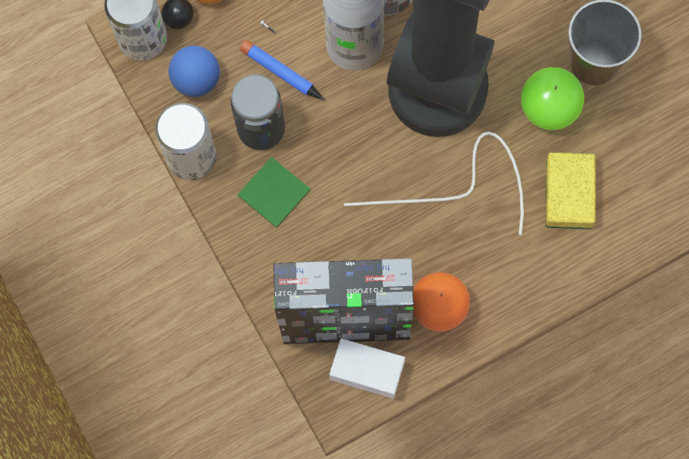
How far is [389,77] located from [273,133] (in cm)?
16.8

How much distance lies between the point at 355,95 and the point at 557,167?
0.28 m

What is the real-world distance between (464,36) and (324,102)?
32.4 cm

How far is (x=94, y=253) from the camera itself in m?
2.94

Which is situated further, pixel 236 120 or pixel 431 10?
pixel 236 120

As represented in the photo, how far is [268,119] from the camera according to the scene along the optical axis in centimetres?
208.0

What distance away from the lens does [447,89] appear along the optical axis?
2.06 m

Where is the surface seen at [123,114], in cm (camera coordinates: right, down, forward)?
(-39.8, -20.8, 301.1)

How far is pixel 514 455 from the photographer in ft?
9.32

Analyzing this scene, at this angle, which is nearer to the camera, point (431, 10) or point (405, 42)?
point (431, 10)

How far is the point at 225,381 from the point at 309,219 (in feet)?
2.59

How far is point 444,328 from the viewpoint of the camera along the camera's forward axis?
6.813ft

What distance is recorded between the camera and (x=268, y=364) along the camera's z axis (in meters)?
2.89

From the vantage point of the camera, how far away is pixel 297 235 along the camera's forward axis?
215.3cm

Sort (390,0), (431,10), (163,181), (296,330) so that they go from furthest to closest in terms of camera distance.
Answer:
(163,181), (390,0), (296,330), (431,10)

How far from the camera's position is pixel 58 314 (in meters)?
2.92

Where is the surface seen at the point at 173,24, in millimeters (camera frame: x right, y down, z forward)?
(-226, -270, 2201)
